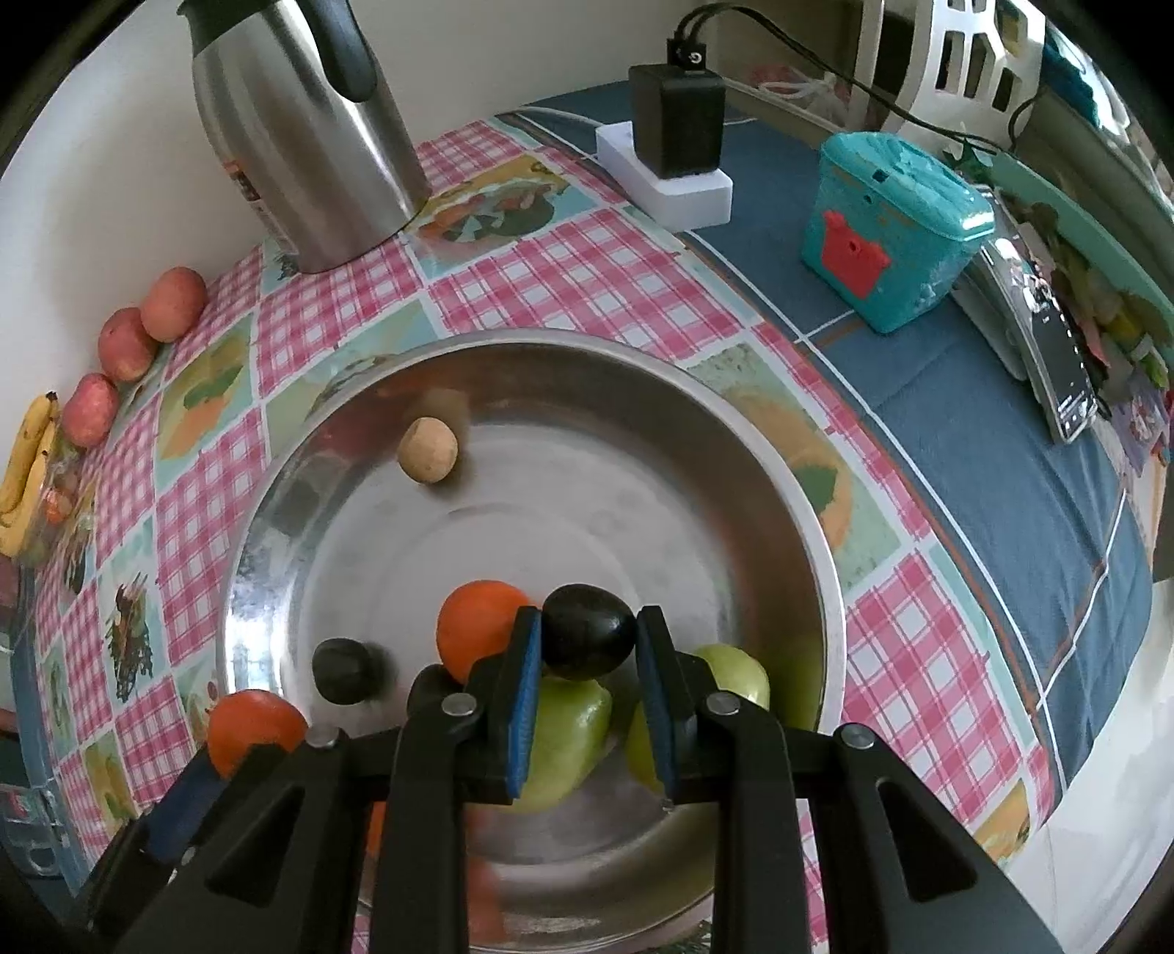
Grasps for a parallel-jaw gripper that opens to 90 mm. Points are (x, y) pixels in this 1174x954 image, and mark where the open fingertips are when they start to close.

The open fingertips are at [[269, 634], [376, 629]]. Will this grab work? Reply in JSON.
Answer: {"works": false, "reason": "slips"}

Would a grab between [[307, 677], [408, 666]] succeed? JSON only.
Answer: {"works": true}

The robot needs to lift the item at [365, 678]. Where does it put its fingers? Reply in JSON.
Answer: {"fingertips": [[351, 613], [358, 732]]}

